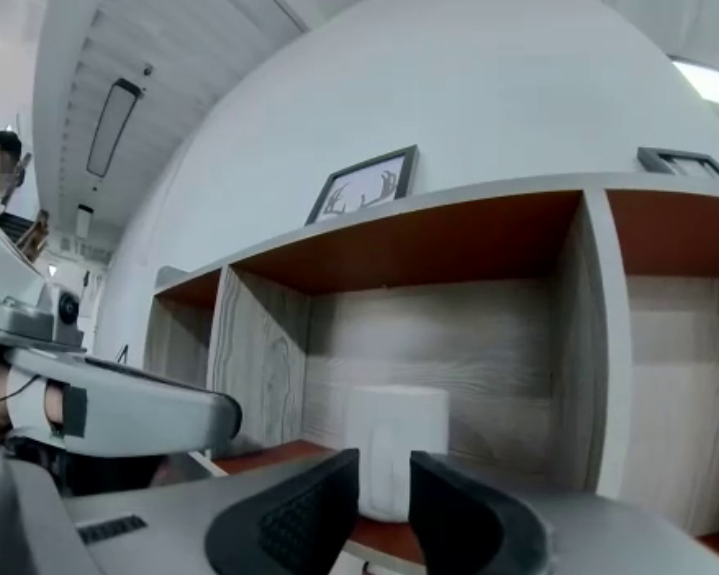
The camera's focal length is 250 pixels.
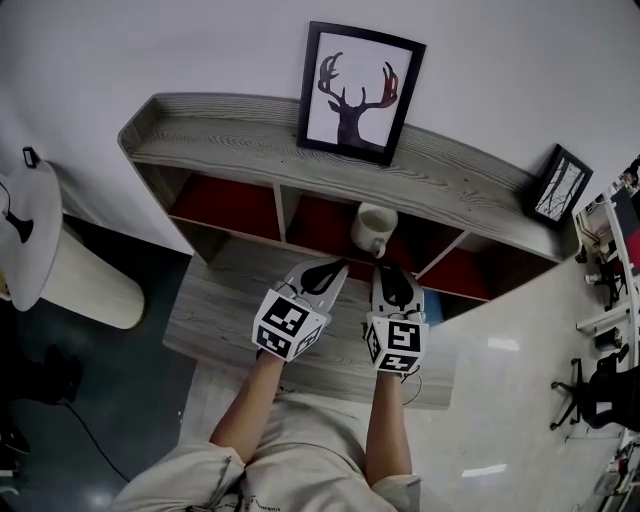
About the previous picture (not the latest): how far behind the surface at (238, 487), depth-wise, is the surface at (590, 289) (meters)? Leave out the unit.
0.039
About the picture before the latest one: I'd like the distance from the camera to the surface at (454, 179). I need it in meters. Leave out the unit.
0.292
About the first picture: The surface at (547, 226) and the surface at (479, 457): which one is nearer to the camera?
surface at (547, 226)
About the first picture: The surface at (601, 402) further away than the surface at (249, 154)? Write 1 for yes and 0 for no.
0
